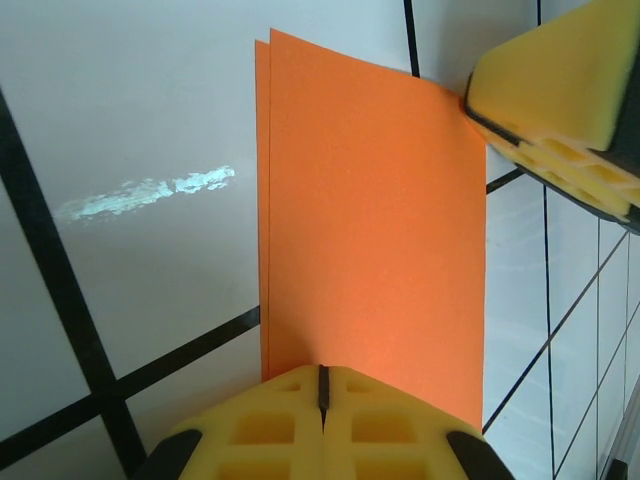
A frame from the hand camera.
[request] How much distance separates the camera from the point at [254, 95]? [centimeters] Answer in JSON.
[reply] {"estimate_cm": 7.9}
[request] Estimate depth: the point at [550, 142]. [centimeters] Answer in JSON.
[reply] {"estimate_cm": 10.1}
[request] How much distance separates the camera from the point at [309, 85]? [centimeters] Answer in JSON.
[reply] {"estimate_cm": 8.8}
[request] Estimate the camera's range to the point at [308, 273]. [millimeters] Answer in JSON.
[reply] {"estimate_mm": 92}
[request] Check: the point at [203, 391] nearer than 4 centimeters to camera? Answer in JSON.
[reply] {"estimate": false}
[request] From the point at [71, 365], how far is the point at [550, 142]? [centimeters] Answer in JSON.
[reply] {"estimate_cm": 11.5}
